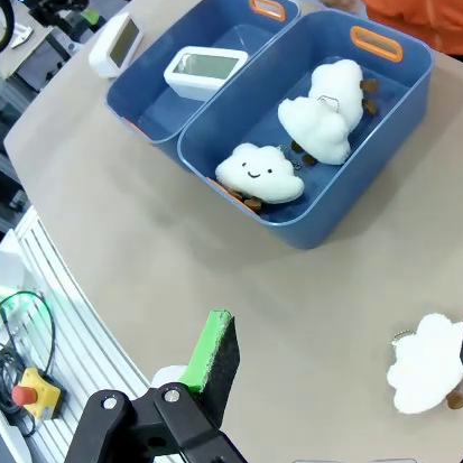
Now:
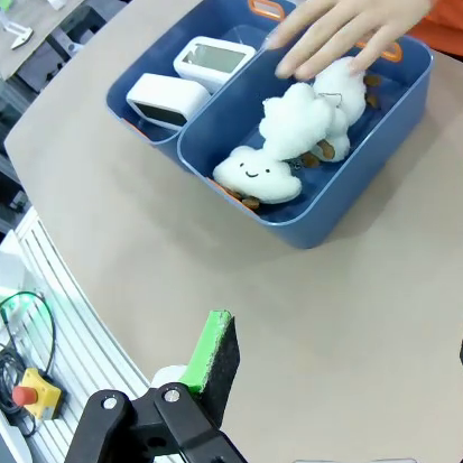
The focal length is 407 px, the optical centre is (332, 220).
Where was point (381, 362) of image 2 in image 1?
[382, 362]
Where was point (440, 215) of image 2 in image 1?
[440, 216]
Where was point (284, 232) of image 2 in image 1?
[284, 232]
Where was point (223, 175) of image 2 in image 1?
[225, 175]
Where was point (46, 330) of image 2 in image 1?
[46, 329]
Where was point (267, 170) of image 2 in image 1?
[269, 170]
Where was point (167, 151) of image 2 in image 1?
[167, 151]
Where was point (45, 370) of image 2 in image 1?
[45, 370]
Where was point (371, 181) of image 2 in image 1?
[372, 181]
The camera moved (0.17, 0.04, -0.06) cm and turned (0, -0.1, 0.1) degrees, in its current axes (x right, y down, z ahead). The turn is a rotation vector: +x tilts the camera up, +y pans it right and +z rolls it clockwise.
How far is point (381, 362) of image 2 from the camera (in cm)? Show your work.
In image 1: (382, 362)
Lens distortion: too large to triangulate
Depth by eye: about 40.4 cm
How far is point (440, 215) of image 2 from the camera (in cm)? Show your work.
In image 1: (440, 216)
Lens distortion: small
With the camera's turn undone = (440, 216) rotated by (0, 0.1, -0.1) degrees = (441, 216)
Parallax in x = 441 - 440 = 1 px, too small to triangulate
Depth by eye: about 45.4 cm
